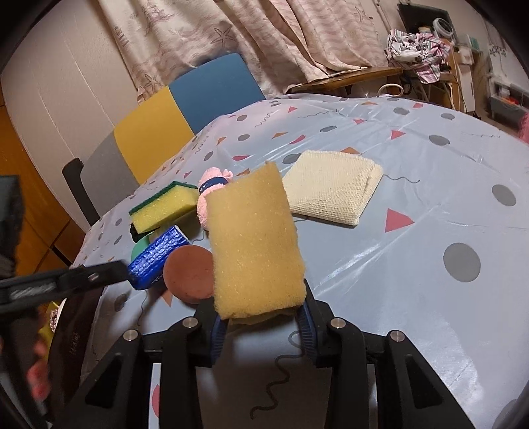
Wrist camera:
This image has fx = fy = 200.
1. What's the grasp width for the tan foam sponge at (255, 244)? [mm]
Roughly 39 millimeters
2. Quick one: the tan foam sponge at (255, 244) or the desk at (430, 205), which is farther out from the camera?
The desk
3. Estimate the real-world distance between the desk at (430, 205) and the tan foam sponge at (255, 244). [mm]
Roughly 147 millimeters
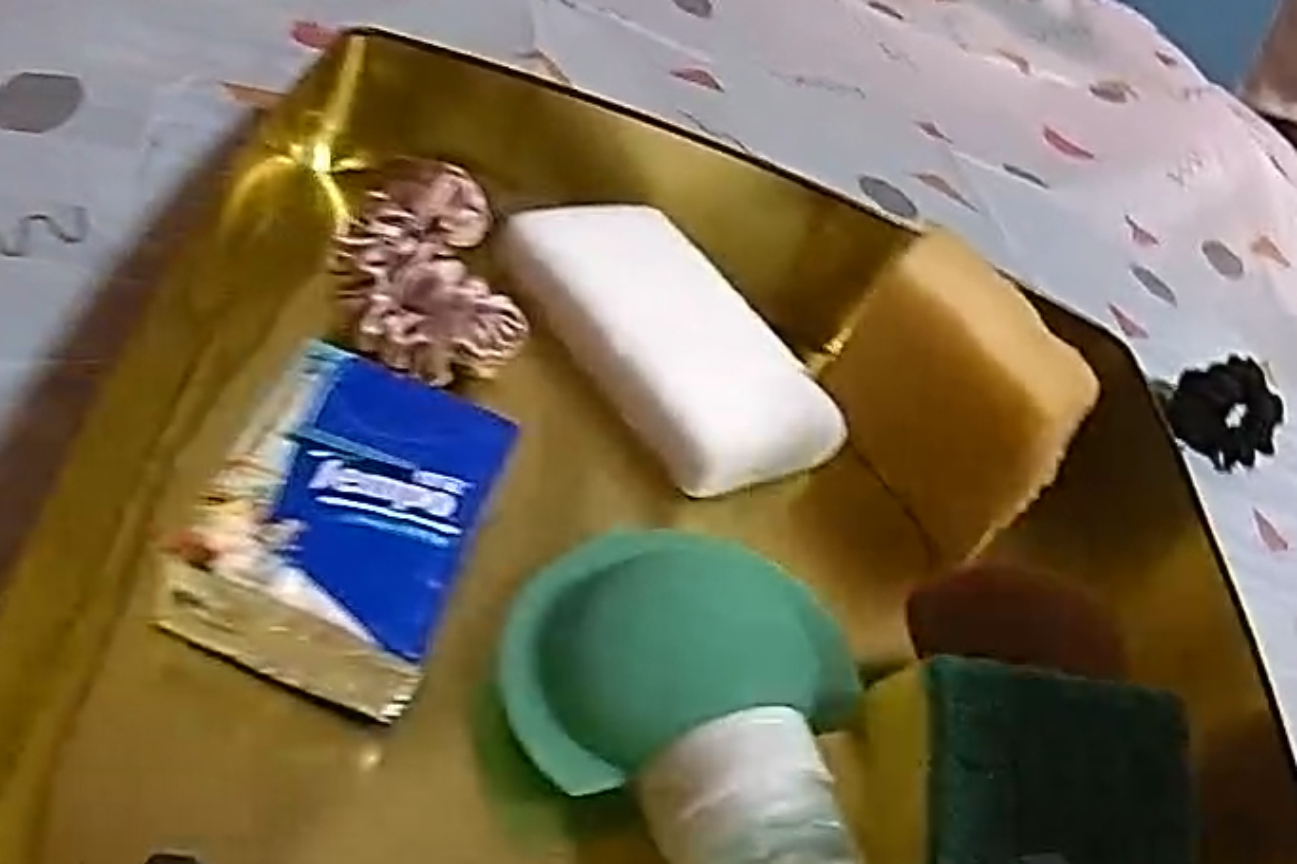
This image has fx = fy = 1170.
4. What's the grasp width for the yellow sponge at (959, 392)? [mm]
Roughly 75 millimeters
5. Quick one: the yellow sponge at (959, 392) or the blue tissue pack at (365, 528), which is farther out from the camera?
The yellow sponge
6. Estimate the real-world distance between the yellow sponge at (959, 392) and the pink scrunchie at (430, 283). [mm]
Roughly 148 millimeters
